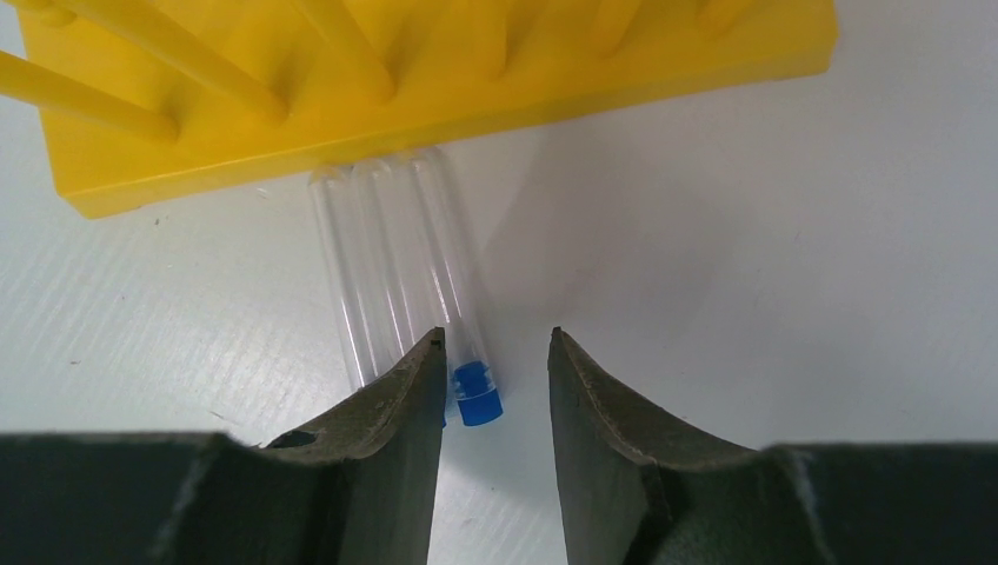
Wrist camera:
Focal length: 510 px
1. fingertips to the blue lid at (479,406) under 5 centimeters? Yes or no?
Yes.
